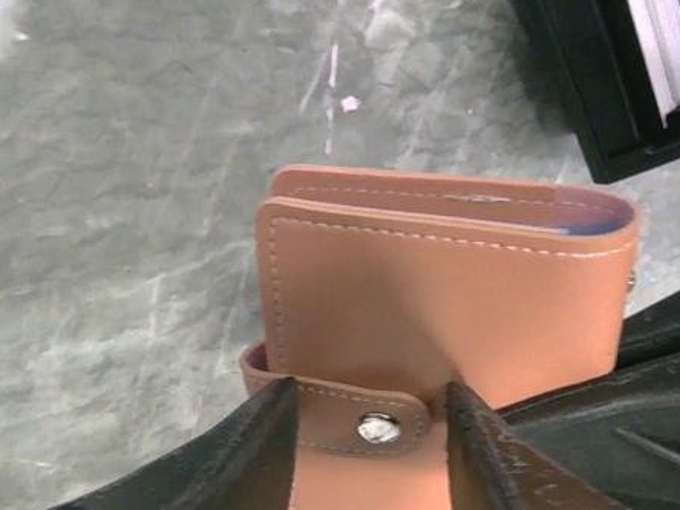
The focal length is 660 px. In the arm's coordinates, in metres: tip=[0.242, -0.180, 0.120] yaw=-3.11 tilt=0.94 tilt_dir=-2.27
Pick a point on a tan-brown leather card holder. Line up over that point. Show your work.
Tan-brown leather card holder: at (441, 277)
Where the gripper would land: (370, 394)
Offset right in the picture: about 0.003 m
Offset up in the picture: about 0.029 m
Picture right, in the arm's axes = (cos(yaw), sin(yaw)) = (cos(-3.11), sin(-3.11)) = (-1.000, -0.032)
Picture up, in the arm's axes = (-sin(yaw), cos(yaw)) = (0.032, -1.000)
Move = offset right * picture right + offset up * picture up = 0.003 * (-1.000, -0.032) + 0.029 * (0.032, -1.000) = (-0.002, -0.029) m
New position = tip + move = (0.242, -0.180) + (-0.002, -0.029) = (0.240, -0.209) m
Length of the move = sqrt((-0.002)^2 + (-0.029)^2) = 0.029 m
Lined up before moving (within 0.02 m)? 0.029 >= 0.02, so no
